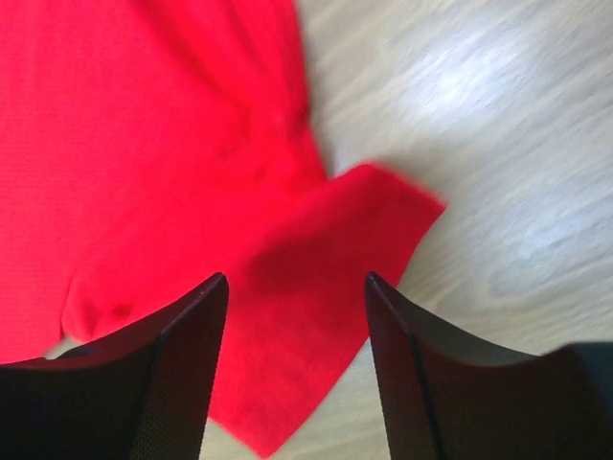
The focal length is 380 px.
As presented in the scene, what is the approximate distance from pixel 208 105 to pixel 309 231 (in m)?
0.074

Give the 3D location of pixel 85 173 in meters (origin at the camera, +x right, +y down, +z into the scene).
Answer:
(-0.121, -0.031, 0.202)

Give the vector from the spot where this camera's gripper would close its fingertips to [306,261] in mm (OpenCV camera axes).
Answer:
(5, -6, 21)

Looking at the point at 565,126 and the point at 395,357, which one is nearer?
the point at 395,357

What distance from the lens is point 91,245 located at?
0.692 feet

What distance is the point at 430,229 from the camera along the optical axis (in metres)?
0.155

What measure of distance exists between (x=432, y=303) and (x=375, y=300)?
0.158 ft

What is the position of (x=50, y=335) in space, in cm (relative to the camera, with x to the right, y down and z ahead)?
(-16.5, 6.6, 23.7)

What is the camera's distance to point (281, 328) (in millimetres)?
184

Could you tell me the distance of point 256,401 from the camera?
197 mm

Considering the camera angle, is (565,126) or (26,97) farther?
(26,97)

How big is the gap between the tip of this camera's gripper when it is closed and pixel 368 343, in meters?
0.053

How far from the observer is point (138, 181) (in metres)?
0.193

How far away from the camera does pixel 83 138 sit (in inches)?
7.78

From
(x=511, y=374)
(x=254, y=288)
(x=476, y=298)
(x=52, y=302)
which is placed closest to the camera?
(x=511, y=374)

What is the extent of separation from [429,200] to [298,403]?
0.120 meters

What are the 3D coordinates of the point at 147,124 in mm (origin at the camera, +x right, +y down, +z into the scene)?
(-79, -53, 184)

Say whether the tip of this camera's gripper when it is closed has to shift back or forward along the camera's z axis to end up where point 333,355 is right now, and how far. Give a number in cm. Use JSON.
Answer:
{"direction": "forward", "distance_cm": 3.0}

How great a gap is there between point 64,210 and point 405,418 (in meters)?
0.212

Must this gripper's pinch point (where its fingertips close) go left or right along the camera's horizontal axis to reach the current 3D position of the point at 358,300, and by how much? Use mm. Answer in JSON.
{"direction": "right", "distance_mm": 28}

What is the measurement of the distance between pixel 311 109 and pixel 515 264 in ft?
0.341

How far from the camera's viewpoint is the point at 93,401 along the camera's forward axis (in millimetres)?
57

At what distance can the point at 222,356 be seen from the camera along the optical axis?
196 mm

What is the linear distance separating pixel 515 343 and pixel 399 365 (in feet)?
0.295

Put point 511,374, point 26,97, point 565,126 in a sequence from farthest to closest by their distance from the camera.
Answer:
point 26,97, point 565,126, point 511,374

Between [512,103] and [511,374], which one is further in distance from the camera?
[512,103]

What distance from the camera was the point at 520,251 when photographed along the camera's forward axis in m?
0.146
